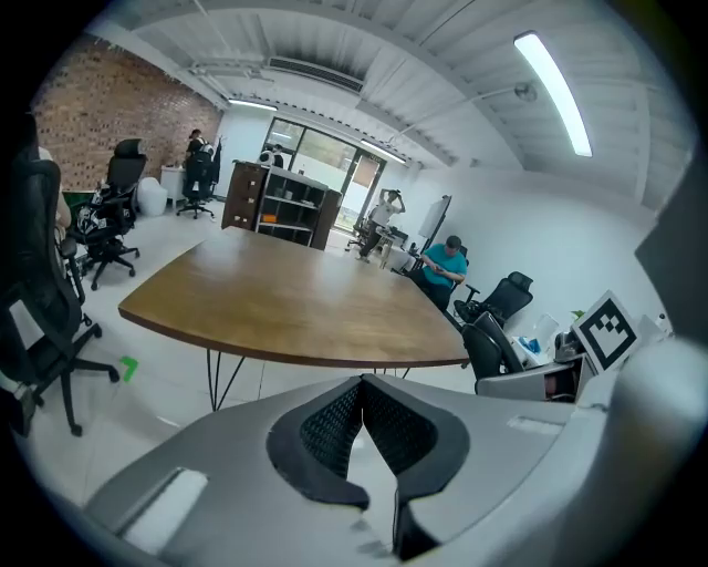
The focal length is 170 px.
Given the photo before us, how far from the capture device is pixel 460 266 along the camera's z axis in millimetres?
1817

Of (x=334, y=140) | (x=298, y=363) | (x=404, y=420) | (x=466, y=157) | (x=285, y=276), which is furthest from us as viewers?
(x=334, y=140)

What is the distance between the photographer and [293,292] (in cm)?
40.6

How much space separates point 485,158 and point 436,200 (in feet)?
4.159

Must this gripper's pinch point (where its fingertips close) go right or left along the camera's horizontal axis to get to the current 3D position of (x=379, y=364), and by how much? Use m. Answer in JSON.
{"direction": "right", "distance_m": 0.043}

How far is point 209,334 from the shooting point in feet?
0.698

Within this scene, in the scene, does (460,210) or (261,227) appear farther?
(460,210)

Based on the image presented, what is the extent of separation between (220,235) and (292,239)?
1.816 m

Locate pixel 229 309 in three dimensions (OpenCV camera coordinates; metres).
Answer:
(-0.242, 0.050, 0.275)

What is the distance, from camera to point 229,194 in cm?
126.0

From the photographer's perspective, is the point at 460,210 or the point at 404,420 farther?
the point at 460,210

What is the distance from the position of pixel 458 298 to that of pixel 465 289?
6.76 inches

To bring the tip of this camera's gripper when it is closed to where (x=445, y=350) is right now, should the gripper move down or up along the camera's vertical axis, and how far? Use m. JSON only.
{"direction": "down", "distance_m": 0.144}

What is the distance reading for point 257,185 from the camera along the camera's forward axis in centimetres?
130.6

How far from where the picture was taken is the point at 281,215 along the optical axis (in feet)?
6.569

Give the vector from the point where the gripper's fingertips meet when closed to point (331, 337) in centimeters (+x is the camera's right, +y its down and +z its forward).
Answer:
(-5.7, 5.7, 21.9)

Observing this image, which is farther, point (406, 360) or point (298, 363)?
point (406, 360)

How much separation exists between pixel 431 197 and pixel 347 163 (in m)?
2.451

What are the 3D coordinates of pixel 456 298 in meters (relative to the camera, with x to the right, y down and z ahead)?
(1.579, 0.237, 2.376)

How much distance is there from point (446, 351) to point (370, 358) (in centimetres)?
26.9

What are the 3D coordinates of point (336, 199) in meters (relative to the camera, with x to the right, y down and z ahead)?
(-0.237, -1.069, 1.995)

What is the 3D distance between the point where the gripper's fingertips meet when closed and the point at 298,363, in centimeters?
21.0

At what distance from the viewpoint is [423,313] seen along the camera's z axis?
1.965 ft

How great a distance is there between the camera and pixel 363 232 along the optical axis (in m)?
3.634

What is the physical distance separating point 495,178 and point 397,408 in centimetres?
338.5

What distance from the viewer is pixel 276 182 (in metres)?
1.599

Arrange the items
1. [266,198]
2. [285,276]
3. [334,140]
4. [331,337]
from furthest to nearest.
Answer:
[334,140] > [266,198] > [285,276] > [331,337]
